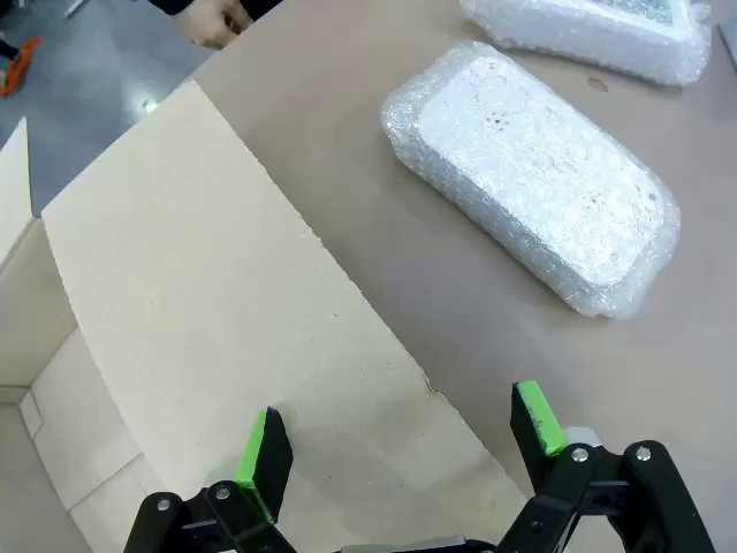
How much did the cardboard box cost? I can't tell the box's price from this photo.
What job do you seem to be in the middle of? Packing wrapped items into a box
Could you work out the distance between the open cardboard box at <174, 334> and the point at <354, 491>? Report lengths in mm. 91
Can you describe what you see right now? I see my black gripper with green pads over an open cardboard box's flap, two bubble-wrapped items on a brownish surface, and part of a person's hand near the top edge.
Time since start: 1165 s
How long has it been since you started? 1165 seconds
